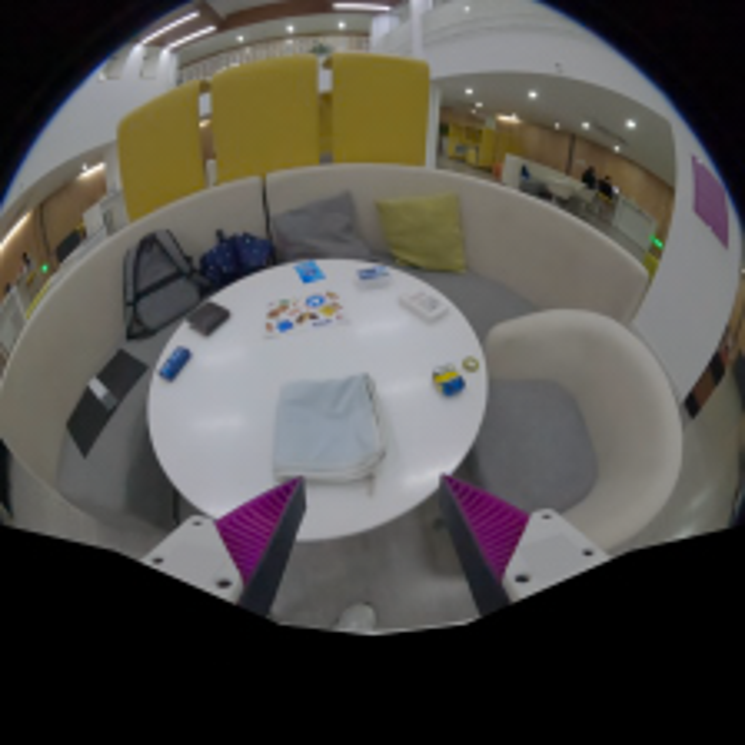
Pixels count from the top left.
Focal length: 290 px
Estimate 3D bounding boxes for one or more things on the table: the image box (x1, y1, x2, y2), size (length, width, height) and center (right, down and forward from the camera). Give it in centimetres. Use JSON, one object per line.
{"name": "light blue folded cloth", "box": [273, 376, 386, 482], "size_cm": [21.1, 18.9, 3.8], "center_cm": [-8.2, 9.2, 50.7]}

